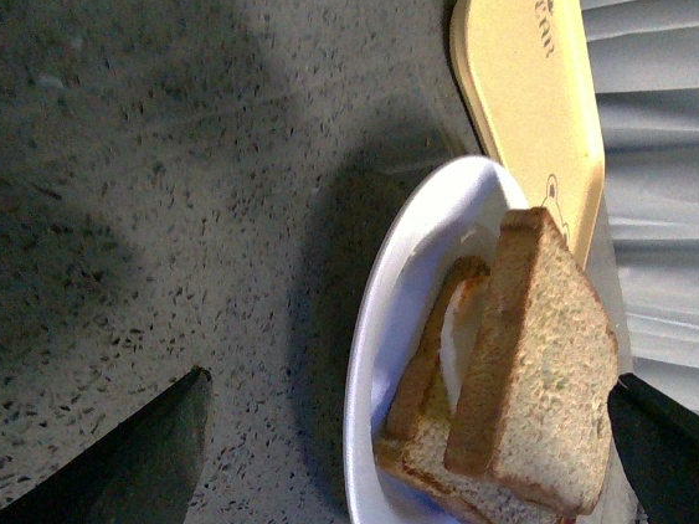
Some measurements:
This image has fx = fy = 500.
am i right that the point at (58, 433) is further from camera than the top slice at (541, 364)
no
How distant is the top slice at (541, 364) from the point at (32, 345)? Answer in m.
About 0.176 meters, straight-line.
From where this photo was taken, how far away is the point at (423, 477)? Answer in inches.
Close to 7.9 inches.
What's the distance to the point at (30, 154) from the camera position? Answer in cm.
The camera is 10.8 centimeters from the point at (30, 154).
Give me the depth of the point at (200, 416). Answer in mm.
Maybe 95 millimeters.
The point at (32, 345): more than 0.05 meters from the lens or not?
yes
